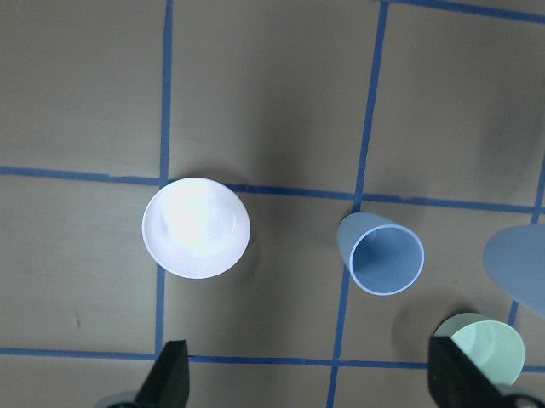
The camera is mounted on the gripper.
the spot at pixel <227, 241> camera distance	48.7 centimetres
the spot at pixel <425, 258> camera distance	52.5 centimetres
the spot at pixel <279, 334> camera distance	53.2 centimetres
the spot at pixel <143, 311> camera distance	51.0 centimetres
the spot at pixel <261, 169> camera distance	48.3 centimetres
the spot at pixel <410, 281> camera distance	41.5 centimetres
